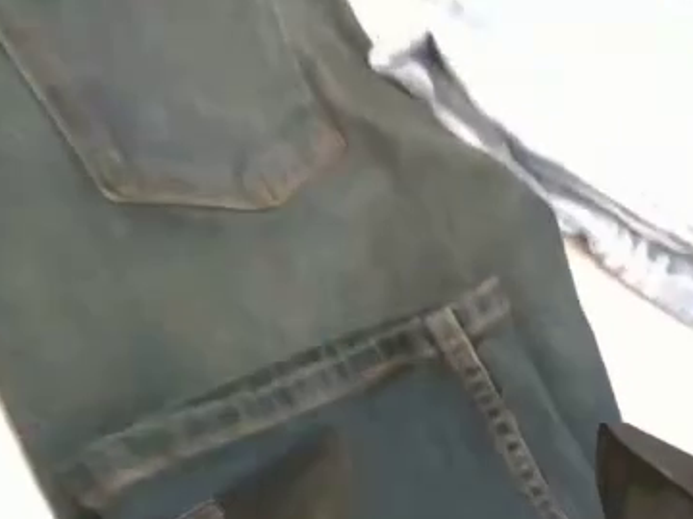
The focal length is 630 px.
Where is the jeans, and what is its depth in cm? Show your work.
Location: (249, 268)
Endpoints: (20, 436), (540, 202)
Apparent size = √((540 - 20)² + (436 - 202)²) = 570 px
Real size ≈ 27.5 cm
Depth = focal length · real size / apparent size = 630 · 27.5 / 570 = 30.4 cm
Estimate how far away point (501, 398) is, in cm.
31.8
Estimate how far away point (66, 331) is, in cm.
23.9
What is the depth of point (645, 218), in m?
0.393
